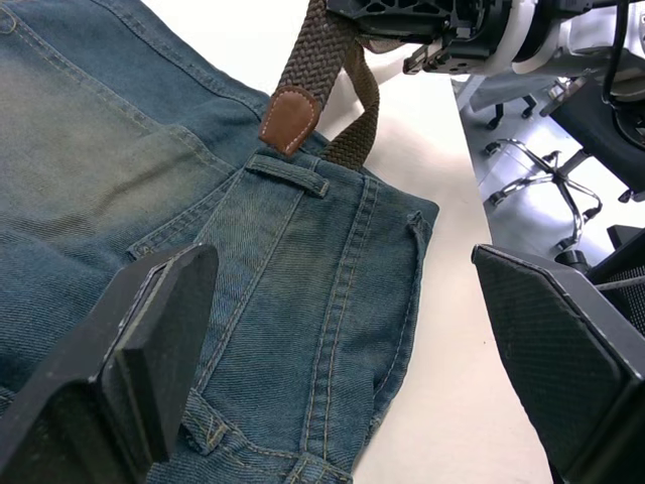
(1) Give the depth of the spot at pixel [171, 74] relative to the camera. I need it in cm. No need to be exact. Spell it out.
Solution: Twenty-nine centimetres.
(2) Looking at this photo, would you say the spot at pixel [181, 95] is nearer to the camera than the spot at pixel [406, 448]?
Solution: No.
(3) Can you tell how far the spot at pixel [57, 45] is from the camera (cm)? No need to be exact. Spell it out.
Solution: Twenty-seven centimetres.
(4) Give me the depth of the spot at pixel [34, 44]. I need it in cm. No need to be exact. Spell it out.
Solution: Twenty-six centimetres.
